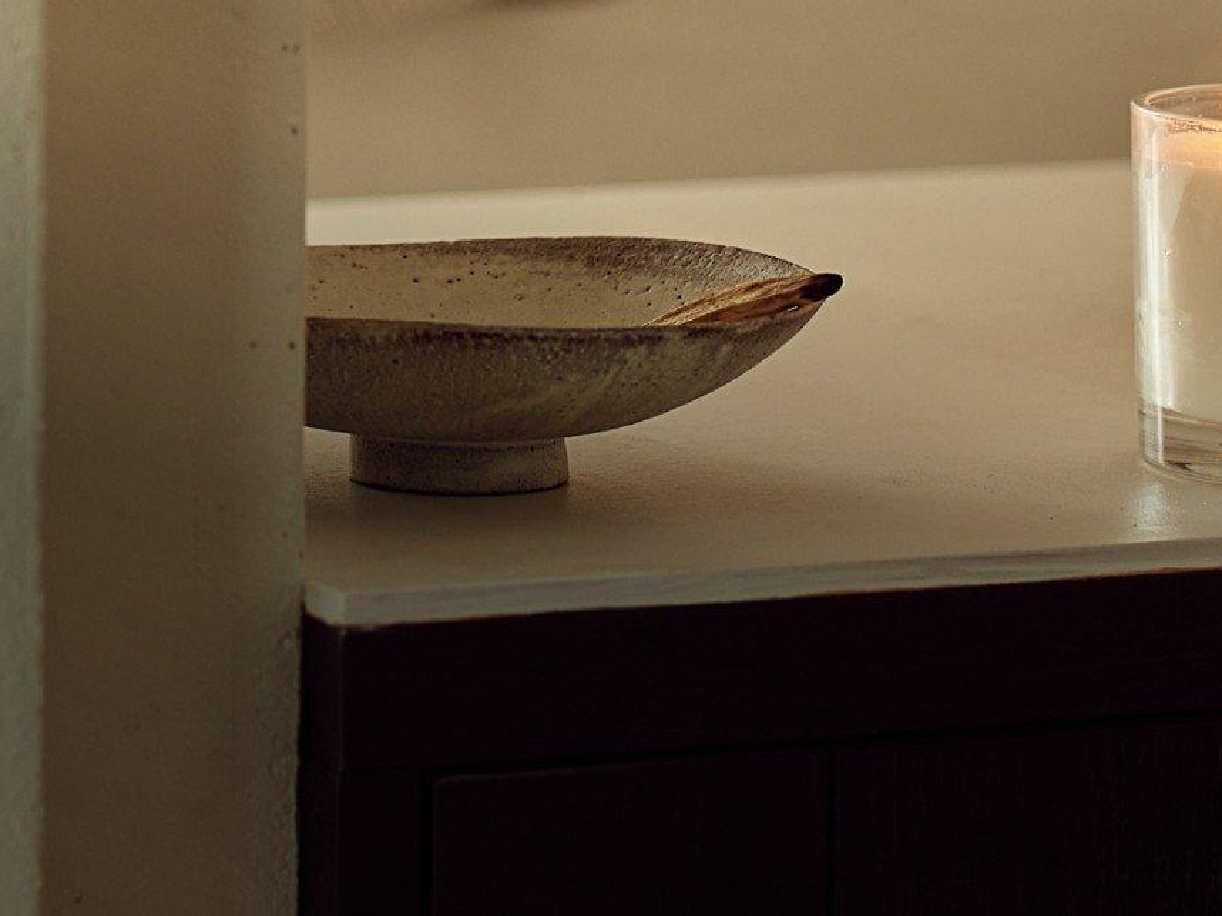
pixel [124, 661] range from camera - 4.2 ft
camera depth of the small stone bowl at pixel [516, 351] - 4.4 ft
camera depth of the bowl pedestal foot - 4.6 ft
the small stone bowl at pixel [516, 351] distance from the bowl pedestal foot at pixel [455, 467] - 0.2 ft
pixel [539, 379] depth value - 4.4 ft
